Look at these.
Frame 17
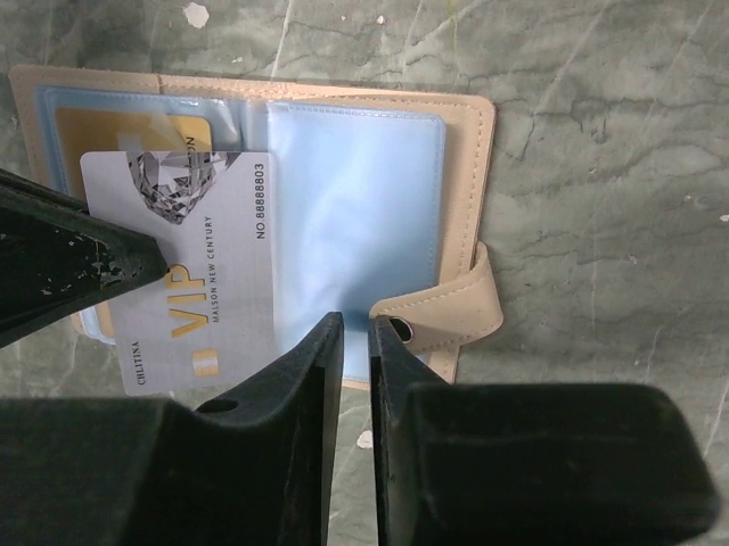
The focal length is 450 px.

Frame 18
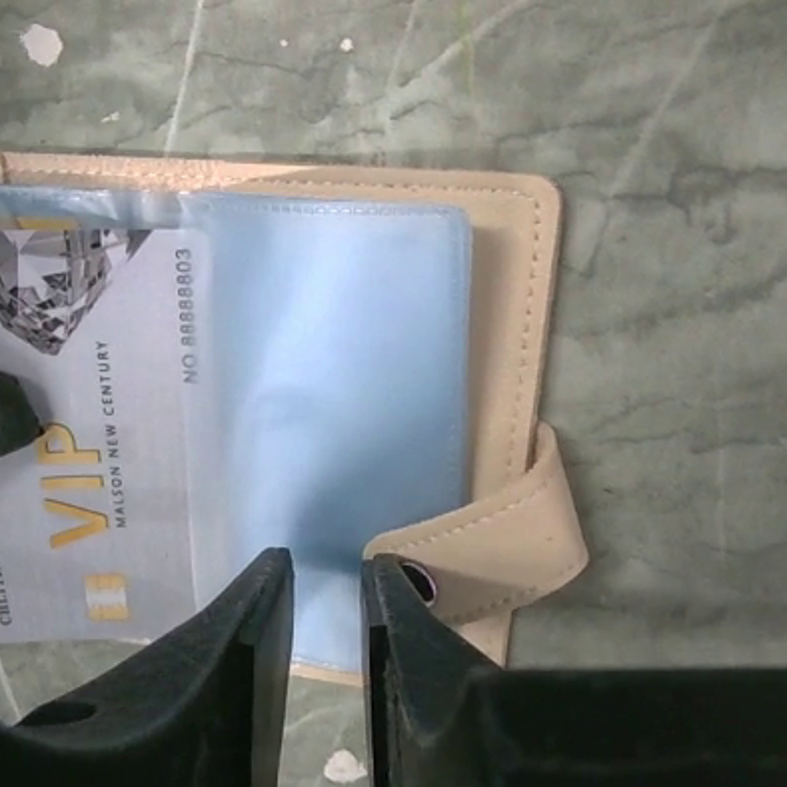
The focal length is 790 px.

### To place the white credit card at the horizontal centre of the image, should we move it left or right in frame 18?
right

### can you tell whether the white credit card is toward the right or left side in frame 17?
left

